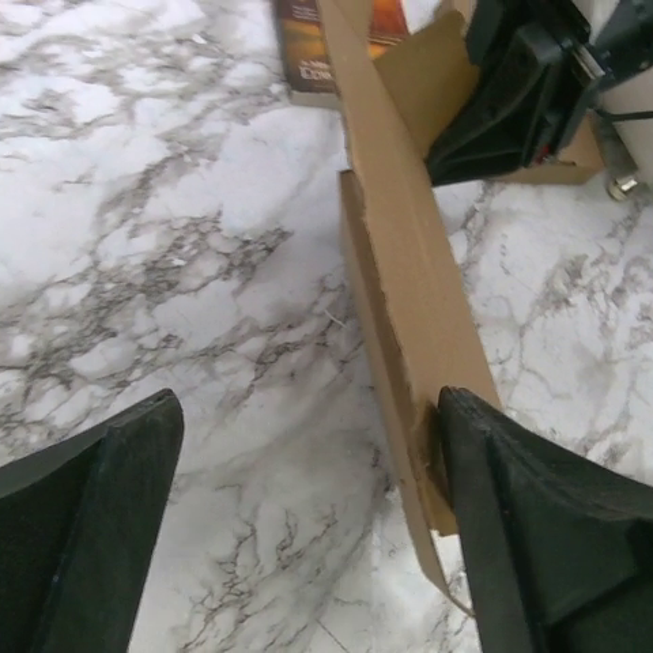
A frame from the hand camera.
Question: Estimate depth: the box near <402, 98>. [millimeters] Digits only.
Answer: 272

Question: Relative to the TCP, is the box near <402, 98> off to the right? Return a boolean.
Answer: True

